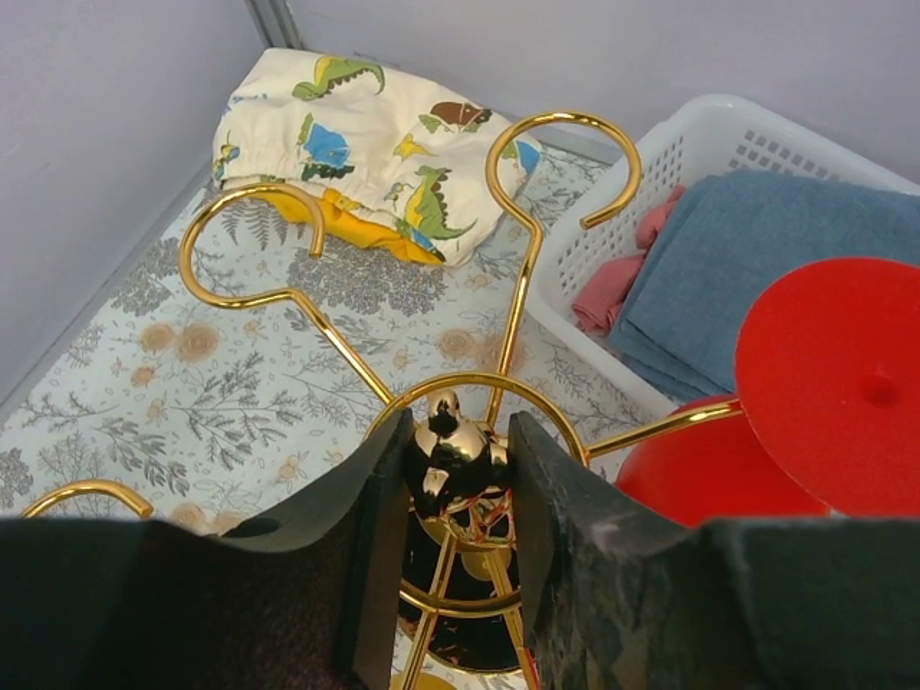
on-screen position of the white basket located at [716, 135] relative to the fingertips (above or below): above
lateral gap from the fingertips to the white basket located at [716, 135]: 21.0 cm to the right
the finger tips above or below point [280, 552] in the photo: above
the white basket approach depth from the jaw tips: 35.9 cm
